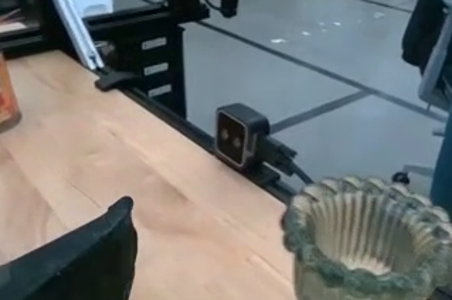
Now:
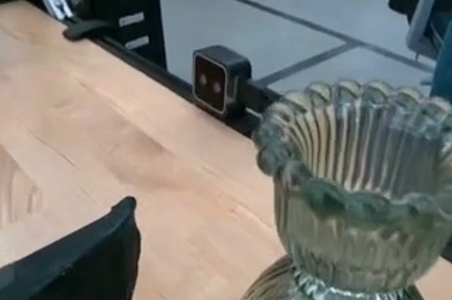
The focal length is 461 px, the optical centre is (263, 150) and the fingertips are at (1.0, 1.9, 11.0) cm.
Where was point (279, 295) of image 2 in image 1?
out of view
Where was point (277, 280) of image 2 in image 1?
out of view
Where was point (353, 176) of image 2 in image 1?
[355, 248]
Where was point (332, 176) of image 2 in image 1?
[339, 250]
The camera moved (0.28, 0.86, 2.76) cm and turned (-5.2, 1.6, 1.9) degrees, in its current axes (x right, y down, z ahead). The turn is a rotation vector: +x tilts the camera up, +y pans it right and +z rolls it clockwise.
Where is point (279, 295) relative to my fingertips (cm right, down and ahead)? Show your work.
Same point in image 1: out of view, so can't triangulate
Depth ~ 9.3 cm
Right of the camera = (x - centre x) * depth / focal length = (279 - 263) * 9.3 / 461 = 0.3 cm
Down from the camera = (y - centre y) * depth / focal length = (295 - 150) * 9.3 / 461 = 2.9 cm
Offset = (right, down, depth) - fingertips = (0.3, 2.9, 9.3) - (1.0, 1.9, 11.0) = (-0.7, 1.0, -1.7) cm
Between the fingers? yes
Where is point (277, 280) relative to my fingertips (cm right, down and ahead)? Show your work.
Same point in image 1: out of view, so can't triangulate
Depth ~ 9.7 cm
Right of the camera = (x - centre x) * depth / focal length = (277 - 263) * 9.7 / 461 = 0.3 cm
Down from the camera = (y - centre y) * depth / focal length = (280 - 150) * 9.7 / 461 = 2.7 cm
Offset = (right, down, depth) - fingertips = (0.3, 2.7, 9.7) - (1.0, 1.9, 11.0) = (-0.7, 0.8, -1.3) cm
Between the fingers? yes
